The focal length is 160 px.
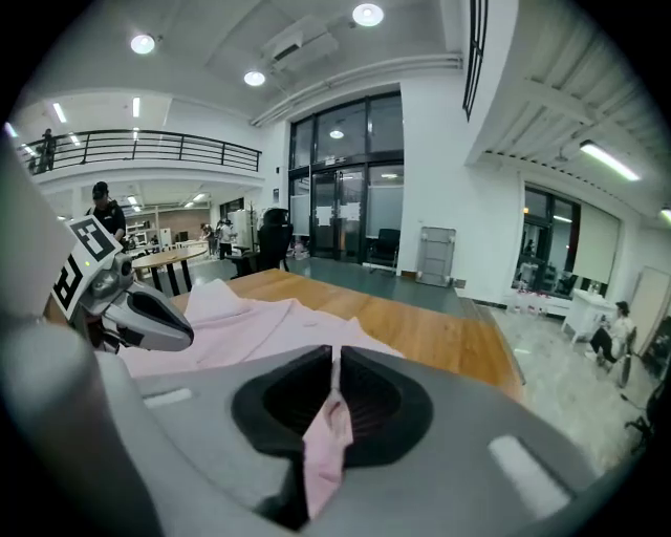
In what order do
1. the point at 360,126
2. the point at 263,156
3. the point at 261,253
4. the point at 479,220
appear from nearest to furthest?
the point at 261,253 → the point at 479,220 → the point at 360,126 → the point at 263,156

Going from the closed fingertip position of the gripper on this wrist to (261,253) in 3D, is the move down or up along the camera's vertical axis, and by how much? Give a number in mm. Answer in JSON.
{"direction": "up", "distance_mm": 196}

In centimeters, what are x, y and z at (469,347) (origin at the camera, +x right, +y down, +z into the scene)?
(31.8, 19.0, 28.9)

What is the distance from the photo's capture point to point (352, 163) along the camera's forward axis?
137.61 inches

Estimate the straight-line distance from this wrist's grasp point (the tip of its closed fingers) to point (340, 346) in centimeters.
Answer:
23.1

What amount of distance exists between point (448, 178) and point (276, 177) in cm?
468.7

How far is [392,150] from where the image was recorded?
2.983 meters

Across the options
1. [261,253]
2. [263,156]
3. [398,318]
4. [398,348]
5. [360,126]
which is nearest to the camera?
[398,348]

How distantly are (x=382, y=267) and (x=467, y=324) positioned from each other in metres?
3.414

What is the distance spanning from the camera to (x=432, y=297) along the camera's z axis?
2343 mm

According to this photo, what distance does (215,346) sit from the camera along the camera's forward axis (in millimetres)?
258

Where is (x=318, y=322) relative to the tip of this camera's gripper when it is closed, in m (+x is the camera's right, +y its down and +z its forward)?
(-0.041, 0.088, 0.291)

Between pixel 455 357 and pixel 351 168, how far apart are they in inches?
170.93

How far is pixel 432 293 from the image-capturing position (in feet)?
8.177

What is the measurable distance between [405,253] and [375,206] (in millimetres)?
1357

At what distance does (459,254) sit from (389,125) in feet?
10.917

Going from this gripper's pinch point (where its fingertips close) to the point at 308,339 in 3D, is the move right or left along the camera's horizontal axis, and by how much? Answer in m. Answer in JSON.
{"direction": "left", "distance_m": 0.056}

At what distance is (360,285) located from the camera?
2.800 meters

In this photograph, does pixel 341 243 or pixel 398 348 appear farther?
pixel 341 243

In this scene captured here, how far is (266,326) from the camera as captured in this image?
0.359 metres

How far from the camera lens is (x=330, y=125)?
3.589m

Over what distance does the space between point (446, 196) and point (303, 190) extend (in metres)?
3.821

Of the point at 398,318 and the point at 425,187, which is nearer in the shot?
the point at 398,318

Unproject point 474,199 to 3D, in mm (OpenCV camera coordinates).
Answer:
(2552, -1273, 2235)

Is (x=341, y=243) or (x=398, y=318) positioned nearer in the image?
(x=398, y=318)

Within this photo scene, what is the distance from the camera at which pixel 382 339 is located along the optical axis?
343 millimetres

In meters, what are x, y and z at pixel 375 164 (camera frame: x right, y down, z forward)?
(0.940, -2.500, 3.324)
